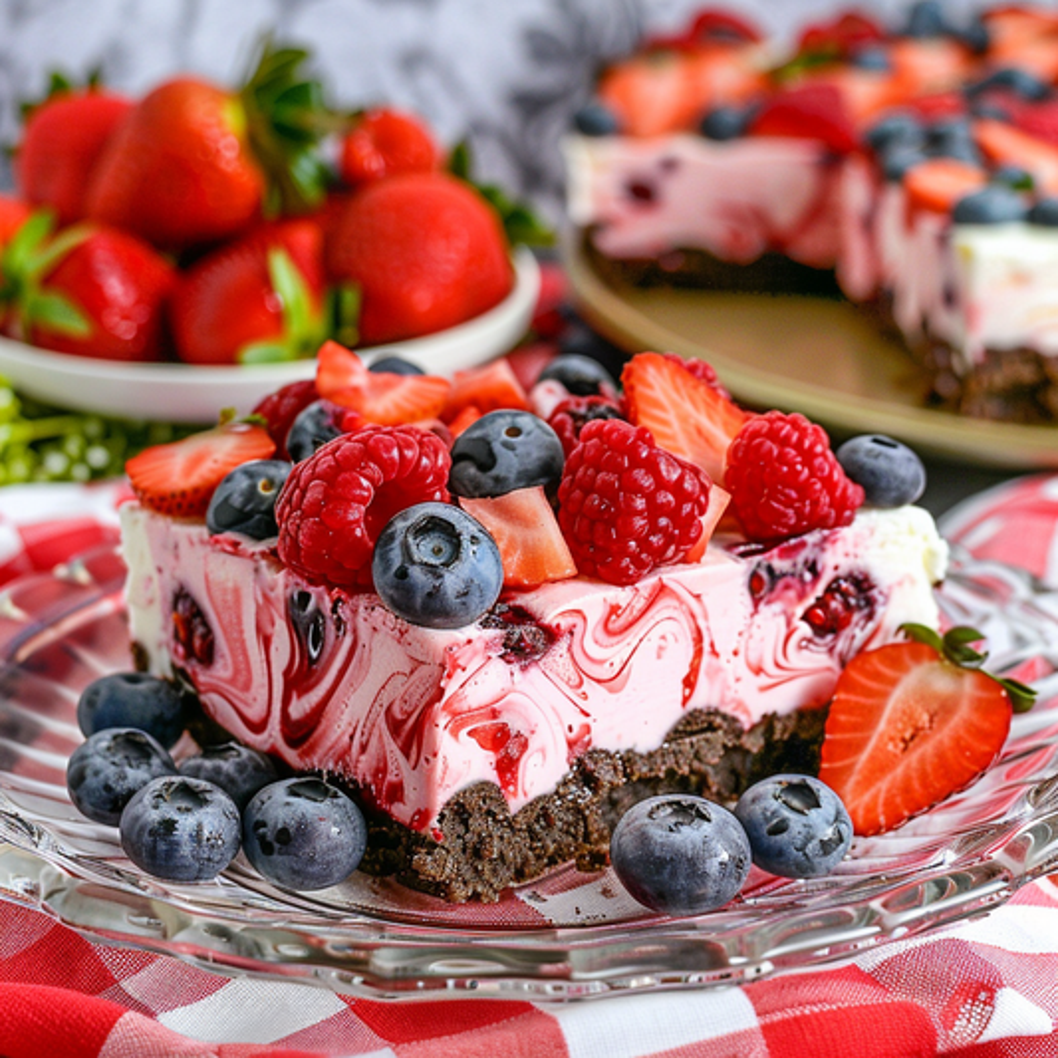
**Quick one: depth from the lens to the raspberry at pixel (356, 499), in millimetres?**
242 mm

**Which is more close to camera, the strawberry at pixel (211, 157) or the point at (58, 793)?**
the point at (58, 793)

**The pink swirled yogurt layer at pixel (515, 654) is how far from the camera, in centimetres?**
25.0 cm

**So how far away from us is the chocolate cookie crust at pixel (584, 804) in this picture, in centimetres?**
26.2 cm

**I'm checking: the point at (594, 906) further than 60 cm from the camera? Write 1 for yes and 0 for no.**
0

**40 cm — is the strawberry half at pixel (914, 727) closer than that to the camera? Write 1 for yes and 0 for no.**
1

